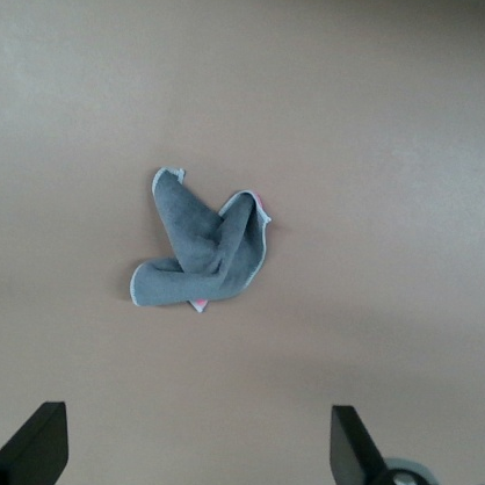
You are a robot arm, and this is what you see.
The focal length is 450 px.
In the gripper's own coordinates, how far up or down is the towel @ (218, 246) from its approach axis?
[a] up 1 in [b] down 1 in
a
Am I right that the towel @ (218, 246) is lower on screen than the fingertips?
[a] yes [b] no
b
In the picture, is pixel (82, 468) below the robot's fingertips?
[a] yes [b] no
a
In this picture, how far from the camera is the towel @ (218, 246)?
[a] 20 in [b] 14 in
a
